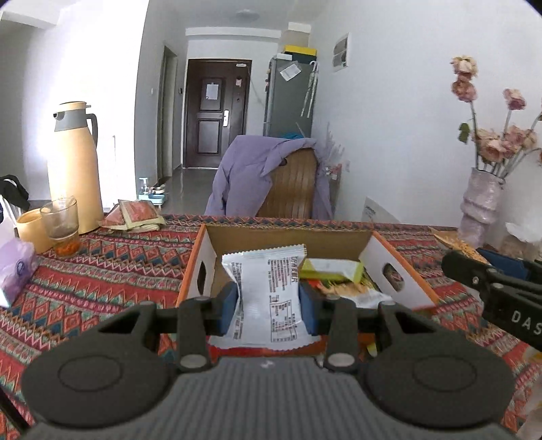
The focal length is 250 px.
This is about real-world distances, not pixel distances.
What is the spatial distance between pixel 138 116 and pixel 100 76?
27.62 inches

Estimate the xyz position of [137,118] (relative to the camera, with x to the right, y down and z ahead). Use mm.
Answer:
(-1414, -1156, 2303)

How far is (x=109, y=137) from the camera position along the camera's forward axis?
2232 millimetres

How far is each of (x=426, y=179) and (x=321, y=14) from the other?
8.904 feet

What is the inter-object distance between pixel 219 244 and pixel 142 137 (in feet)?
8.95

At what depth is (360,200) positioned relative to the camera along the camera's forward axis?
1712 millimetres

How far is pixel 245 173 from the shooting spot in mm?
1171

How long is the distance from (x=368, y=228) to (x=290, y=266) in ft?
1.90

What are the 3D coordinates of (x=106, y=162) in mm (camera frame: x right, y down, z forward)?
(-1784, -698, 2325)

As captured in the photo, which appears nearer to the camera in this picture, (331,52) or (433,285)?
(433,285)

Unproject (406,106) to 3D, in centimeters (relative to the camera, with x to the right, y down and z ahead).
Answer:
(75.0, -64.6, 111.6)

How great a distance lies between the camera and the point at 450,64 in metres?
0.72

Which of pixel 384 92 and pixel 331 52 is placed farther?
pixel 331 52

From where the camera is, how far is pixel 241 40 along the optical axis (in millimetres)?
3701

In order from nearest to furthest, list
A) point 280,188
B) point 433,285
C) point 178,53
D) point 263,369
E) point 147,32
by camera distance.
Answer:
point 263,369, point 433,285, point 280,188, point 147,32, point 178,53

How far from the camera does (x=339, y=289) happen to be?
0.33 metres

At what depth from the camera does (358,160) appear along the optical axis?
1739 mm

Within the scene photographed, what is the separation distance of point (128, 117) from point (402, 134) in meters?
2.51

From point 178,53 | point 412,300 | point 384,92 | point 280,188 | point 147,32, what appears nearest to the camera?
point 412,300

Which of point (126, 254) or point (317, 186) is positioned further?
point (317, 186)

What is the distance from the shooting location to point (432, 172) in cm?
97.1

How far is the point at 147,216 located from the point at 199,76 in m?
4.46

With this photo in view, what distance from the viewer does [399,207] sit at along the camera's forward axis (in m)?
1.24
